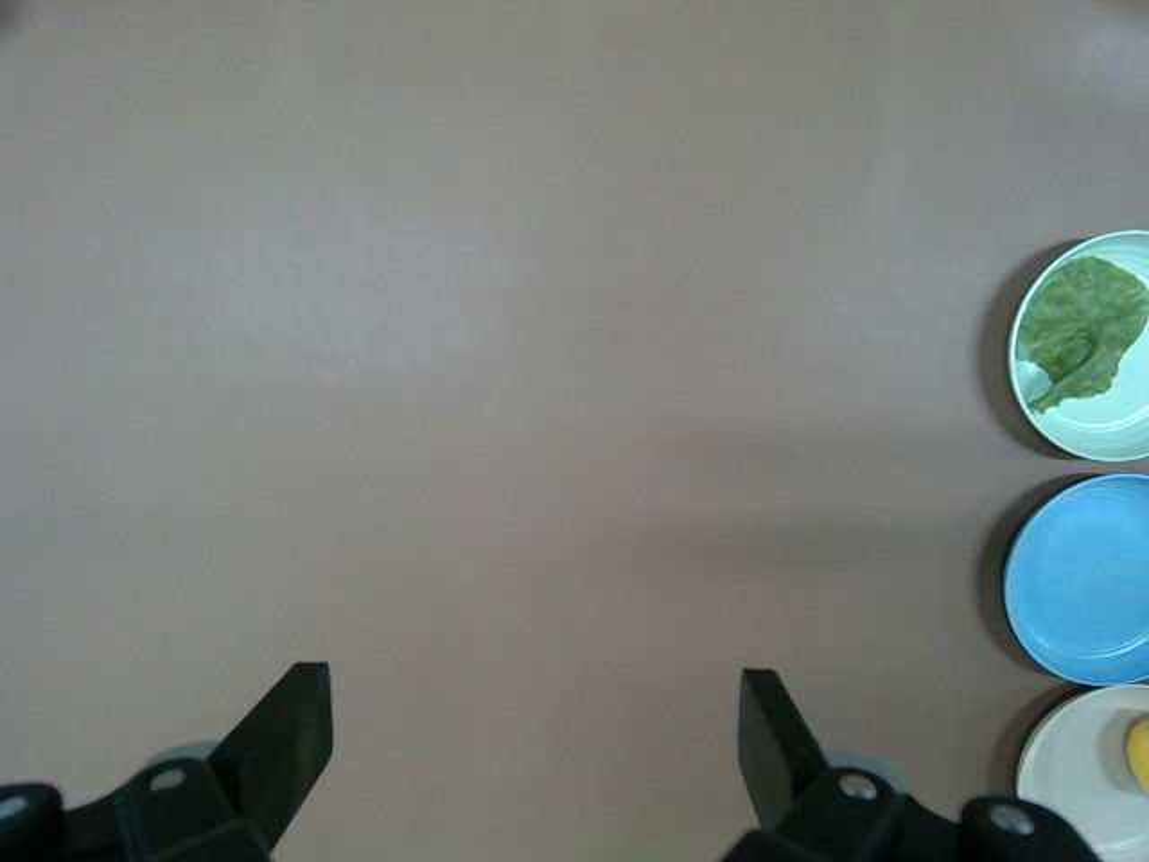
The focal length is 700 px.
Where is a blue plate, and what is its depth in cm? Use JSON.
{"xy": [1079, 557], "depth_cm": 63.5}
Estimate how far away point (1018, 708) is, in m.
0.660
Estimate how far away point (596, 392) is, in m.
0.621
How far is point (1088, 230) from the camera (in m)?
0.607
